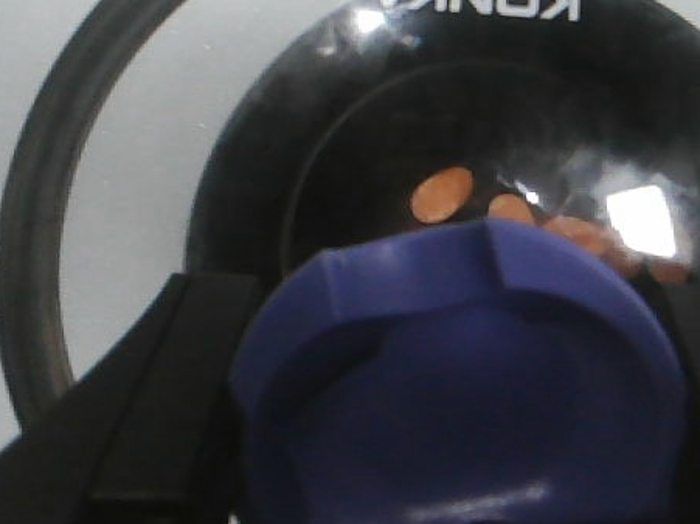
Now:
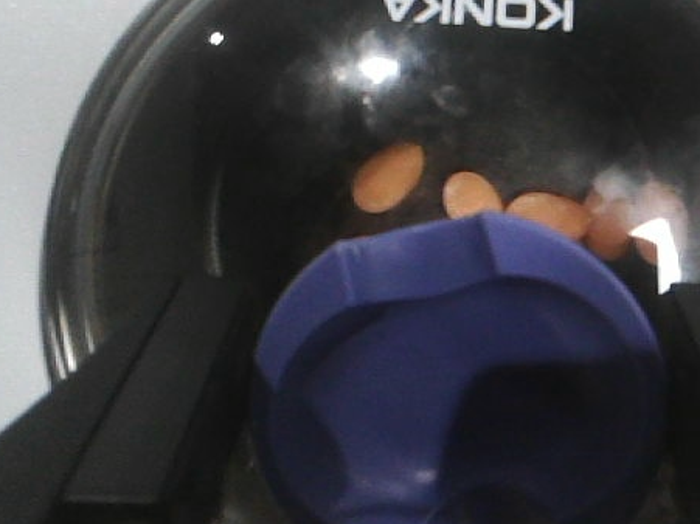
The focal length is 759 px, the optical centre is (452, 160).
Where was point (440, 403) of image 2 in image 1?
moved
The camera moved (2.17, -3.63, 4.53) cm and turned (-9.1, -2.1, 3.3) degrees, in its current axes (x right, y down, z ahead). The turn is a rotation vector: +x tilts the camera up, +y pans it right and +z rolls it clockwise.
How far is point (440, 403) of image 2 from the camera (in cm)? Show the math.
In image 1: it moved, so can't triangulate
Estimated depth ~ 9.0 cm
